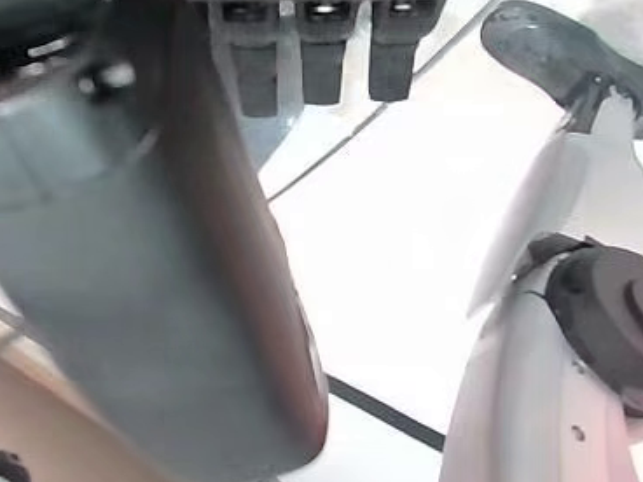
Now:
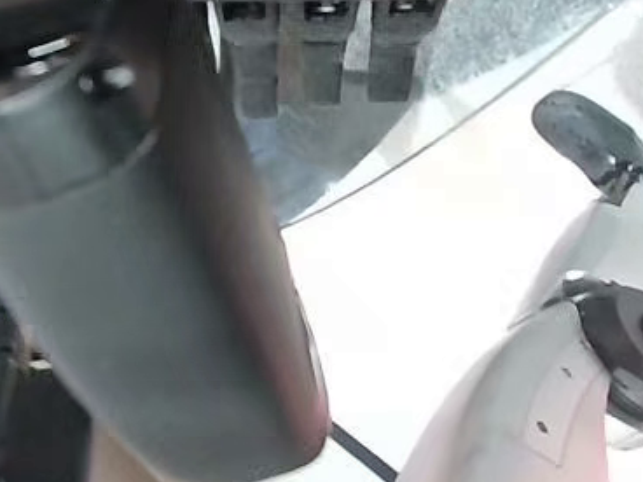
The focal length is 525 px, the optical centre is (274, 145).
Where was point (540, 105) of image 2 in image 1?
[488, 22]
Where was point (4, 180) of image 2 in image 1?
on the gripper
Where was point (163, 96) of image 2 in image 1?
on the gripper
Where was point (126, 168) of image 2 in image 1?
on the gripper
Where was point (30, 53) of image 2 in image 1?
on the gripper
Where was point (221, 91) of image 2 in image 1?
on the gripper
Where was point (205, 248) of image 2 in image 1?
on the gripper
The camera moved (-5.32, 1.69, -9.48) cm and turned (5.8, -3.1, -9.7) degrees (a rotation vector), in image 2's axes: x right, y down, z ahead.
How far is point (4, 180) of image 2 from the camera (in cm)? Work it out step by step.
Match in image 1: it moves with the camera, so can't triangulate
Depth: about 5.7 cm
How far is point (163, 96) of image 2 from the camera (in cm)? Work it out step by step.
Match in image 1: it moves with the camera, so can't triangulate
Depth: about 6.2 cm
